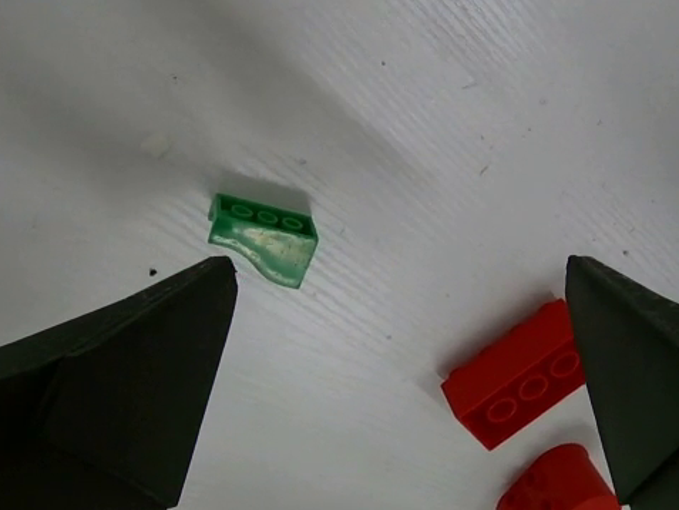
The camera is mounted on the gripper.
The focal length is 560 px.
(1) Rotate the picture 90 degrees clockwise. Does the red lego at (x=530, y=369) end up below or above the green lego at (x=276, y=238)? Format: JSON
Solution: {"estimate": "below"}
(2) Someone who gets it wrong says the red lego at (x=530, y=369) is on which side of the gripper in the camera view, right or left? Format: JSON
Solution: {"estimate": "left"}
(3) Suppose the picture is drawn on a screen starting at its top row. Which shows up first, the red lego at (x=530, y=369) or the green lego at (x=276, y=238)? Format: JSON
Solution: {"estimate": "the green lego"}
(4) With pixel rows counted downward from the top edge, which has the larger row number, the green lego at (x=276, y=238) or the red lego at (x=530, y=369)? Format: JSON
Solution: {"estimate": "the red lego"}
